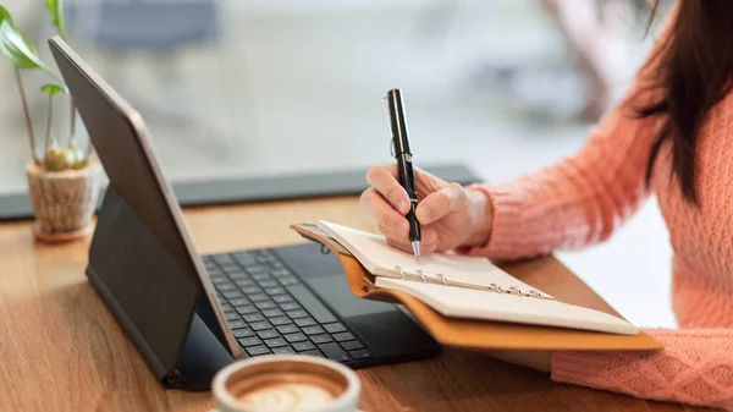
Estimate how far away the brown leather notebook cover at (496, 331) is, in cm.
109.3
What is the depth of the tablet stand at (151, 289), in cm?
115.7
